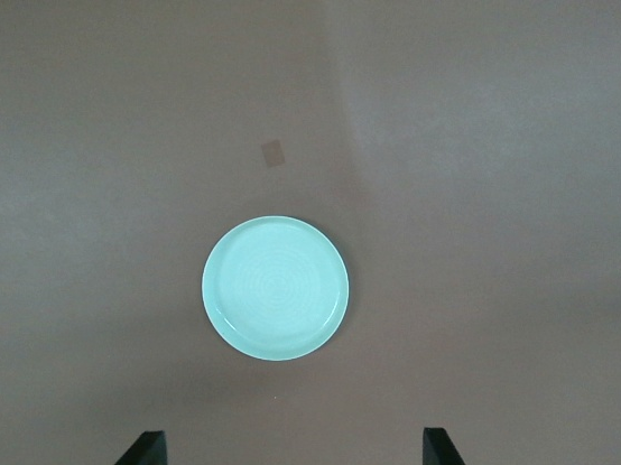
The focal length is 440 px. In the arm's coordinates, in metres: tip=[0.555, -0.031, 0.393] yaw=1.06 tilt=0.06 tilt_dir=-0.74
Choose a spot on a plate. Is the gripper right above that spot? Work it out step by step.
Plate: pixel (274, 282)
Going straight down, the gripper lands at: (320, 277)
Error right in the picture ≈ -0.060 m
Error up in the picture ≈ -0.006 m
Picture right, in the arm's axes = (cos(yaw), sin(yaw)) = (cos(1.06), sin(1.06)) = (0.489, 0.872)
Picture up, in the arm's axes = (-sin(yaw), cos(yaw)) = (-0.872, 0.489)
Move = error right × picture right + error up × picture up = -0.060 × (0.489, 0.872) + (-0.006) × (-0.872, 0.489) = (-0.024, -0.055) m
New position = tip + move = (0.555, -0.031) + (-0.024, -0.055) = (0.531, -0.086) m
Length of the move = √((-0.024)² + (-0.055)²) = 0.060 m
Lined up (within 0.02 m)? 0.060 ≥ 0.02, so no
